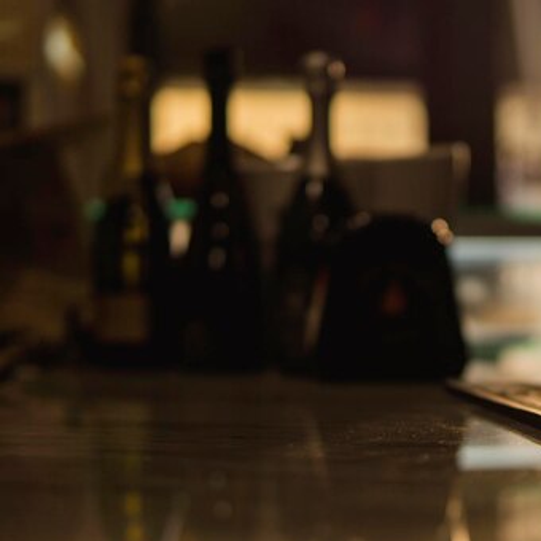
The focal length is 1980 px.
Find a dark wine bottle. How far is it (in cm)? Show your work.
Position in the image: (221, 247)
Edges: (218, 50), (225, 368)
Apparent size = √((225 − 218)² + (368 − 50)²) = 318 px
True size ≈ 30.0 cm
Depth = focal length × true size / apparent size = 1980 × 30.0 / 318 = 186.8 cm
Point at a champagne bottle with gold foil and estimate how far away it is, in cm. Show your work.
Position in the image: (311, 223)
Edges: (295, 369), (326, 54)
Apparent size = √((326 − 295)² + (369 − 54)²) = 317 px
True size ≈ 29.1 cm
Depth = focal length × true size / apparent size = 1980 × 29.1 / 317 = 181.8 cm
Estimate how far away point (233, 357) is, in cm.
184.3
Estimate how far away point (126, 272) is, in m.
1.962
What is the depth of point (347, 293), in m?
1.704
